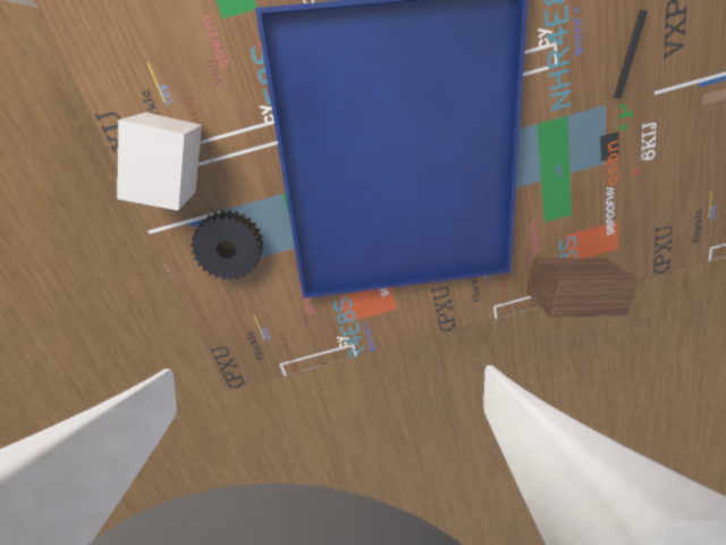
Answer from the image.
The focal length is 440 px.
Distance of the gear at (x=225, y=257) from the lens in millimeters?

357 mm

What is the distance between the camera and the block at (x=158, y=160) in millimeters?

289 mm

Is the spot at pixel (x=178, y=318) at a shallower depth than the spot at pixel (x=587, y=114)?

No

How far into the scene is the tray at (x=396, y=136), counting from the camera in millimeters?

343 mm

Is the spot at pixel (x=718, y=320) less than 2700 mm out from the lens?

Yes

Depth to the spot at pixel (x=26, y=22), please. (in millimeters)

936 mm

Taking depth into account, what's the distance between the gear at (x=225, y=257) and the block at (x=158, y=160) in millimeters?

94 mm

How much is the distance from the spot at pixel (x=190, y=295) to the tray at (x=396, y=136) in millimeters?

220 mm

